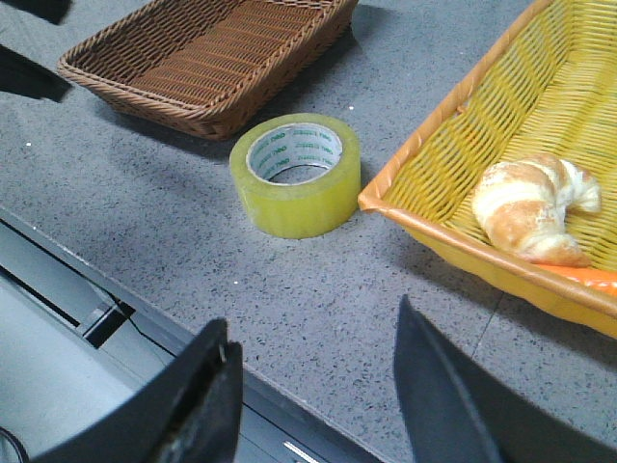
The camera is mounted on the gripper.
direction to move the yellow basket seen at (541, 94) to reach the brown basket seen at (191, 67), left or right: left
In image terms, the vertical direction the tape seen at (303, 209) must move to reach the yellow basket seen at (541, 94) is up.
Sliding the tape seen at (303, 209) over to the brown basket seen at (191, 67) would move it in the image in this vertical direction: up.
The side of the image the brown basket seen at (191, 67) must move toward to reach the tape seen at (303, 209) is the right.
